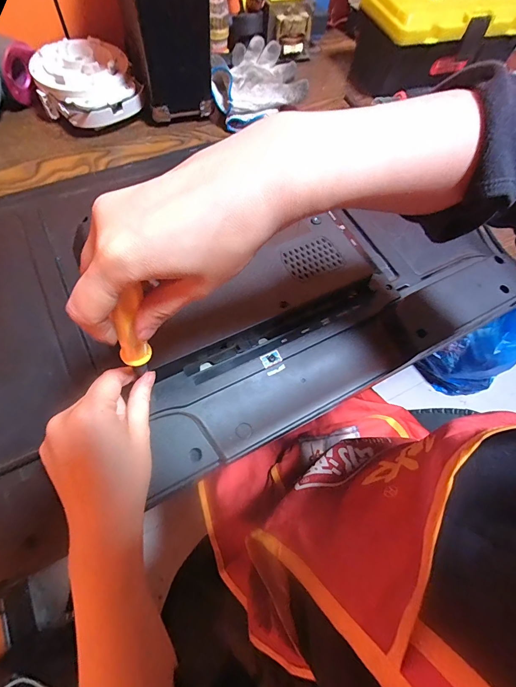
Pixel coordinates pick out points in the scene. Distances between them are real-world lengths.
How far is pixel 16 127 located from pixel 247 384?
0.535 metres

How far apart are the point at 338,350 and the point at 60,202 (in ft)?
1.195

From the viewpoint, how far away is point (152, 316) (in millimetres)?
182

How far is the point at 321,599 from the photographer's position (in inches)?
8.14

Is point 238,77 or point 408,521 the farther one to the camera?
point 238,77

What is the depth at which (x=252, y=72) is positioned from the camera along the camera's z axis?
0.539m

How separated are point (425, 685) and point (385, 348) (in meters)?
0.260

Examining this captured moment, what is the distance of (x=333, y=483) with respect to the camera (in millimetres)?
358

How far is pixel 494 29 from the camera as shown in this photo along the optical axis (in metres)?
0.532

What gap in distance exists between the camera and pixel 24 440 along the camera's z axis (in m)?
0.265

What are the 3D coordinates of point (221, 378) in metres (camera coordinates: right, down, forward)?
(-0.035, 0.034, 0.320)

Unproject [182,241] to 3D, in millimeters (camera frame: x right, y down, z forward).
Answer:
(-32, -44, 142)

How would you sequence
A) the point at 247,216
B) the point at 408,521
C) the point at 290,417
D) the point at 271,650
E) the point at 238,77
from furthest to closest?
the point at 238,77 > the point at 271,650 > the point at 290,417 > the point at 408,521 > the point at 247,216

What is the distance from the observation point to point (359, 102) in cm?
60.5

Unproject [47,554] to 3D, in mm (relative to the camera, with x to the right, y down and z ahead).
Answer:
(-143, 144, 226)

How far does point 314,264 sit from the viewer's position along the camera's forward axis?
0.347 meters

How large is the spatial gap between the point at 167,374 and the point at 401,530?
218 millimetres

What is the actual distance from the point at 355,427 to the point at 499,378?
2.939ft

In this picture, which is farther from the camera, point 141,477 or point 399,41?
point 399,41

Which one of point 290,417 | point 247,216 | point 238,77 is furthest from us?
point 238,77

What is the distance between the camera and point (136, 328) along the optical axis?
0.187 metres

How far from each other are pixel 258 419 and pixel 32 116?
0.572 metres
